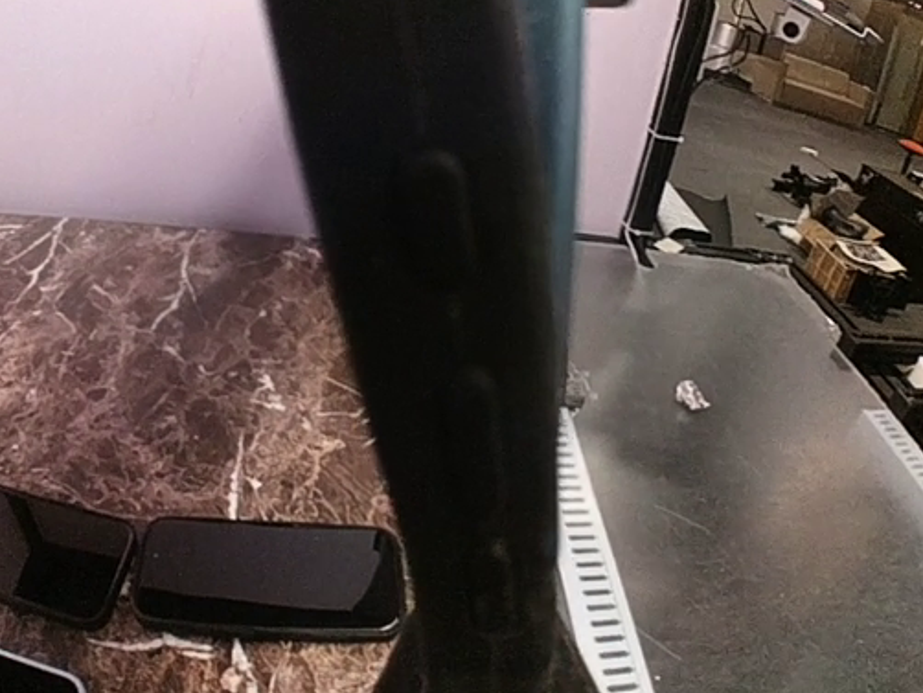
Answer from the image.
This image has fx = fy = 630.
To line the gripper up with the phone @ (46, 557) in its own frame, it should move 24.6 centimeters to the left and 16.6 centimeters down.
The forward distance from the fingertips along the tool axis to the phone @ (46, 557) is 13.4 centimeters.
